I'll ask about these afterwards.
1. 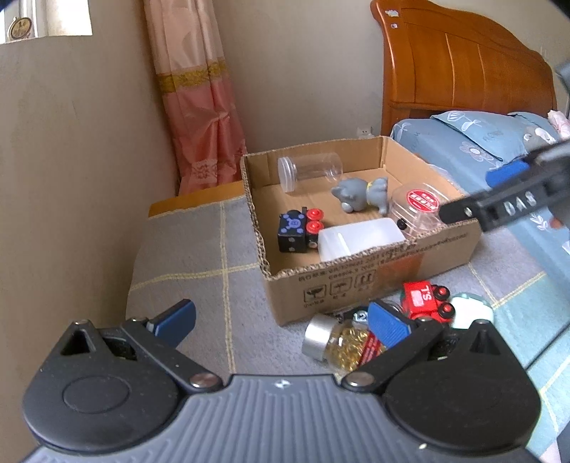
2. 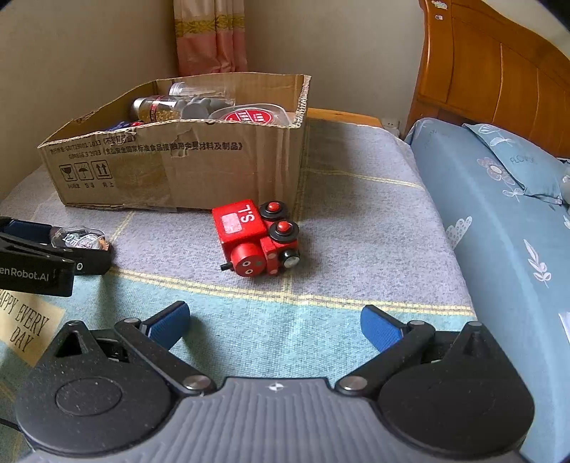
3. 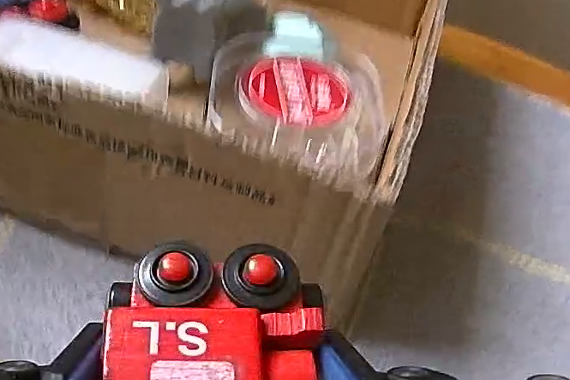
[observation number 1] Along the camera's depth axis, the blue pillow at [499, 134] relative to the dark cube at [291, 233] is farther.
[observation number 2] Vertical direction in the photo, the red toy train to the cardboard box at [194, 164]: up.
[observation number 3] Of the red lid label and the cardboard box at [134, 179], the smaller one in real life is the red lid label.
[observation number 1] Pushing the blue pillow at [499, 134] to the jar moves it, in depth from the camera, closer
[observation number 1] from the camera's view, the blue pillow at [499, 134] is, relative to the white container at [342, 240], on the right.
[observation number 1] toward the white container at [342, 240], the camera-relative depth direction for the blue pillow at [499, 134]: closer
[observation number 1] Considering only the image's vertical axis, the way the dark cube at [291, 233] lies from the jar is up.
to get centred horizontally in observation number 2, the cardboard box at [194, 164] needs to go right.
